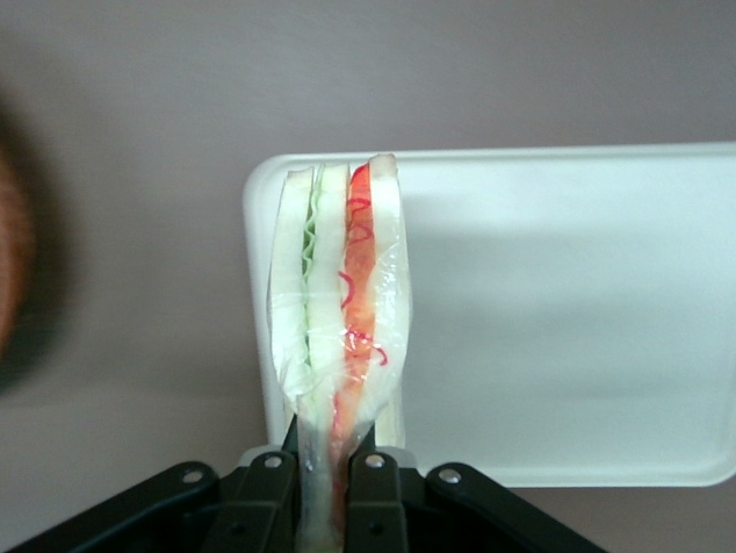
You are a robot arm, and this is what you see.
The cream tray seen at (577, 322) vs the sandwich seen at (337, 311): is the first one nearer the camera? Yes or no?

no

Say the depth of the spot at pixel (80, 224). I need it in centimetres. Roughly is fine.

33 centimetres

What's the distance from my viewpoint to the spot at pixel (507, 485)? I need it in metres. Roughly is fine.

0.37 metres

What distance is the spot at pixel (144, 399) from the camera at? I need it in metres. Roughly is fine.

0.37 metres

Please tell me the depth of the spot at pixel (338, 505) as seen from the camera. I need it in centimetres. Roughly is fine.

12 centimetres

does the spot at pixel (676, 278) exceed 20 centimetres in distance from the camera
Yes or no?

yes

